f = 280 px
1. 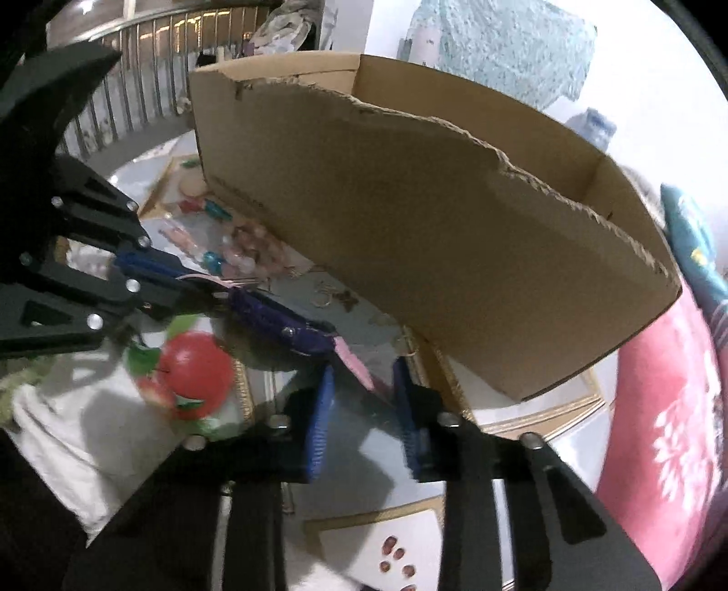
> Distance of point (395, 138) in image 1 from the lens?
8.6 centimeters
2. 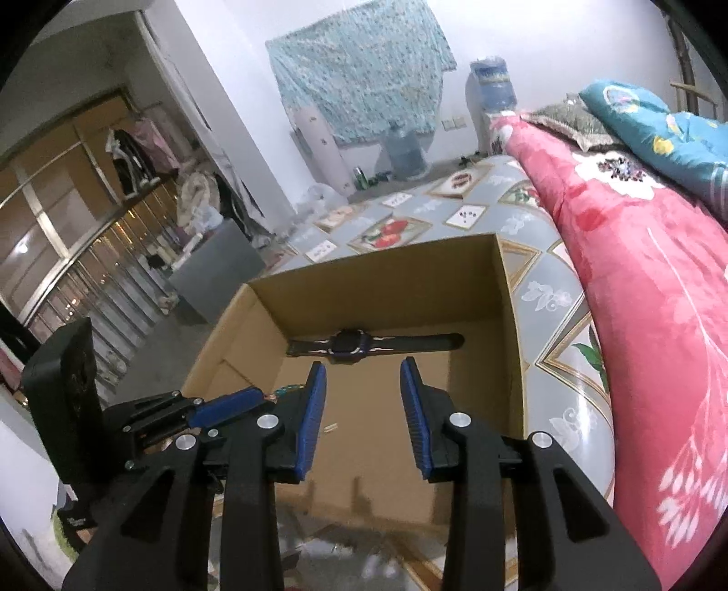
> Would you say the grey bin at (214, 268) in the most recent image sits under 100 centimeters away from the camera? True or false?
False
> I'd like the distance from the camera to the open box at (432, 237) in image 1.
10.6 centimeters
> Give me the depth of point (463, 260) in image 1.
10.4 centimeters
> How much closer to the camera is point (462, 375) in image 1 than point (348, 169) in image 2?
192.4 centimeters
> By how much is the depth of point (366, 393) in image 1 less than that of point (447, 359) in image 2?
14.0 centimeters
